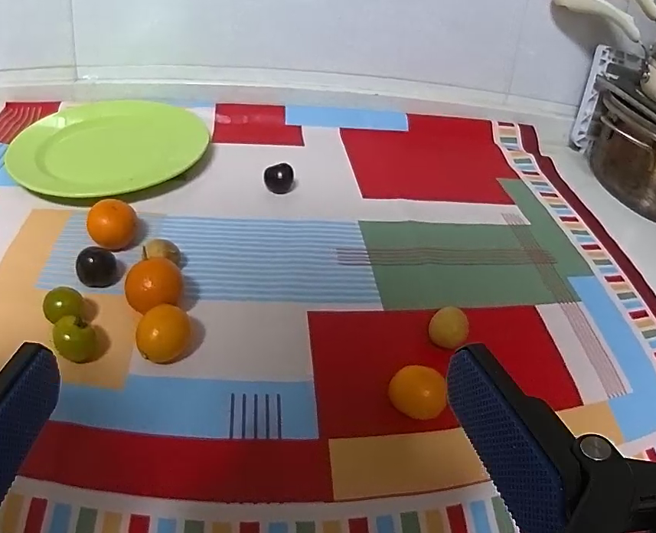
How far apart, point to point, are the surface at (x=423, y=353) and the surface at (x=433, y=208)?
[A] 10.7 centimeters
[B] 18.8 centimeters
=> B
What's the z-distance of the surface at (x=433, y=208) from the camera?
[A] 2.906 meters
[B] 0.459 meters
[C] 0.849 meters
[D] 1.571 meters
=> B
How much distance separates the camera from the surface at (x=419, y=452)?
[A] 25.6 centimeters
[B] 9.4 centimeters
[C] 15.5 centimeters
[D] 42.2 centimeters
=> A
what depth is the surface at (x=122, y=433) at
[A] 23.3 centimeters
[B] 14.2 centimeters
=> A
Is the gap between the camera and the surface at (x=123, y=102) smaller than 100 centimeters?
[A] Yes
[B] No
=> A
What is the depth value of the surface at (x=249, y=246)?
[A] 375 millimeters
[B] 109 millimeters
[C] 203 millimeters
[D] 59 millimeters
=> A
